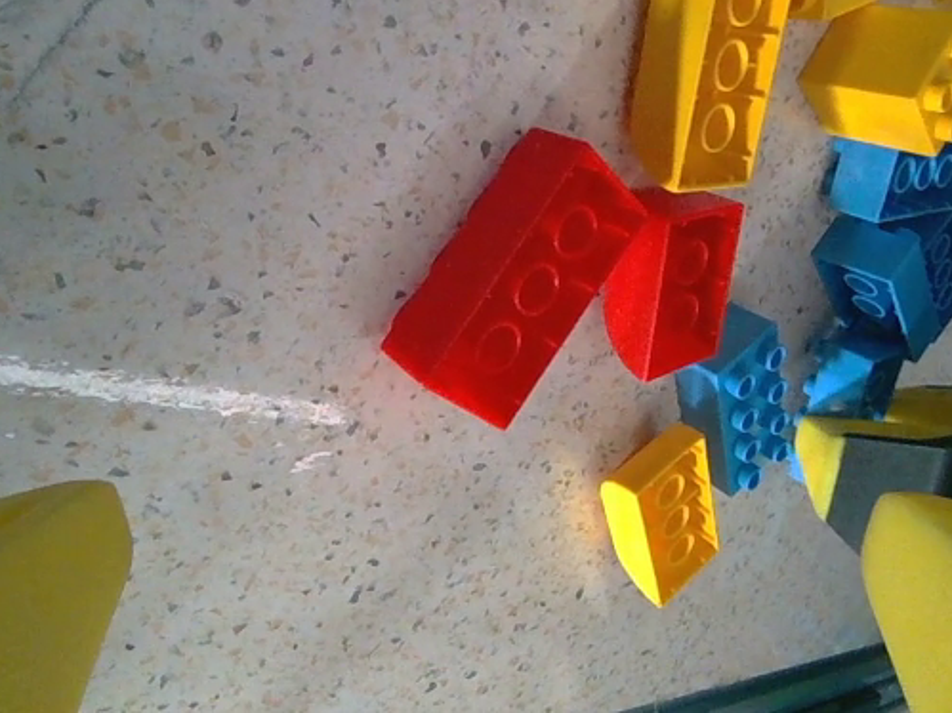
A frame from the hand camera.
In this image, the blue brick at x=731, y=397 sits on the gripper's right.
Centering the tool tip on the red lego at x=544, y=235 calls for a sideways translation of 0.4 inches right.
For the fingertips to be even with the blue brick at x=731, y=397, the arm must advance 5.2 inches.
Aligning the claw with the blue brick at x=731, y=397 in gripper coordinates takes 3.1 inches right and 3.2 inches down.
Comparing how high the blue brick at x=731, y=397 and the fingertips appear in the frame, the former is higher.
